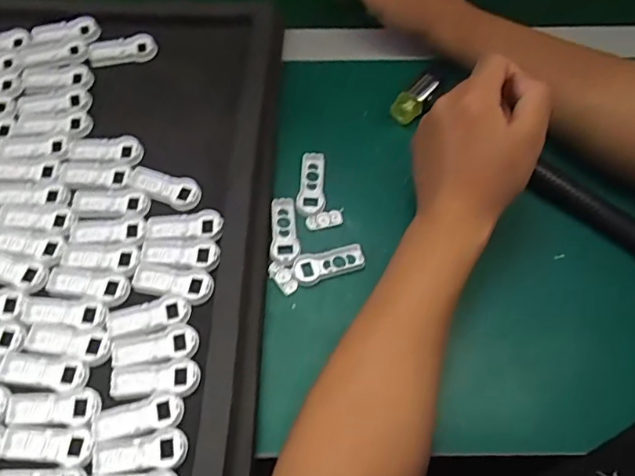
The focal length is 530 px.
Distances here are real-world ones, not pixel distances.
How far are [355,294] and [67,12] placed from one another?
35.5cm

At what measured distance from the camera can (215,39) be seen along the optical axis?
0.485m

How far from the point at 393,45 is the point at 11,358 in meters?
0.406

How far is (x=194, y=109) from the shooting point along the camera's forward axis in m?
0.451

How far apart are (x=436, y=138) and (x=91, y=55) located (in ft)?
1.007

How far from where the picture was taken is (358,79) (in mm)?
509

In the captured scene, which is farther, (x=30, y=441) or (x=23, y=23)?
(x=23, y=23)

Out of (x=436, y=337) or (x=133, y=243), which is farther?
(x=133, y=243)

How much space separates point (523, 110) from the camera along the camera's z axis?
13.68 inches

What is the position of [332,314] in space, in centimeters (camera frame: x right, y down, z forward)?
(1.1, 5.8, 40.7)

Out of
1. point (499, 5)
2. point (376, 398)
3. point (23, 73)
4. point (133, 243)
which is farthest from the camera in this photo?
point (499, 5)

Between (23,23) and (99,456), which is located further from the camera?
(23,23)

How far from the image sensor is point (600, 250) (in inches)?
16.48

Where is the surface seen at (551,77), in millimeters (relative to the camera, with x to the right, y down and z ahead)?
(191, -131, 434)

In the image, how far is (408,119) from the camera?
0.464 meters

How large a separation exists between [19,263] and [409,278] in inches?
10.97

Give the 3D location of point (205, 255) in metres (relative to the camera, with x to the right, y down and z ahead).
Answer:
(-0.081, 0.013, 0.388)

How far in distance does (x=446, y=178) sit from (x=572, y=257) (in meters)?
0.141

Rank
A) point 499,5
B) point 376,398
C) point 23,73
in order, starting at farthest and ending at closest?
1. point 499,5
2. point 23,73
3. point 376,398

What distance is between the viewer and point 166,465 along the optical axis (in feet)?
1.076

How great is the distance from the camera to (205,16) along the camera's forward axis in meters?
0.468

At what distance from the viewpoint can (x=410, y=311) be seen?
357 mm

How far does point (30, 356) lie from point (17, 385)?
0.064ft
